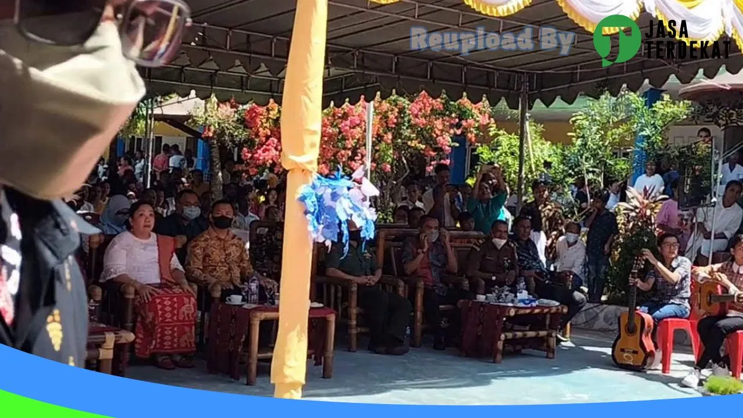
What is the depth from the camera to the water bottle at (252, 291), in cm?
621.9
